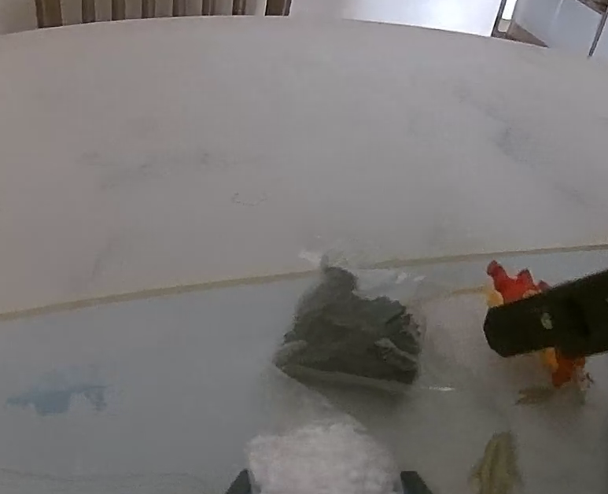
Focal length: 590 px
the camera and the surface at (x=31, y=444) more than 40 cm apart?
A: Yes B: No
B
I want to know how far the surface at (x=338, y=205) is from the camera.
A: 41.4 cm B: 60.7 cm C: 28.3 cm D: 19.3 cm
C
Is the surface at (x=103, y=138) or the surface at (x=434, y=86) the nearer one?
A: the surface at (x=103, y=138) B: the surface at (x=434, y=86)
A
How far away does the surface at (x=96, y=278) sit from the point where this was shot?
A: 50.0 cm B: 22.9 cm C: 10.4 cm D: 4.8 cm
B
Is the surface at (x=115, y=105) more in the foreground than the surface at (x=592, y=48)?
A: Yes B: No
A
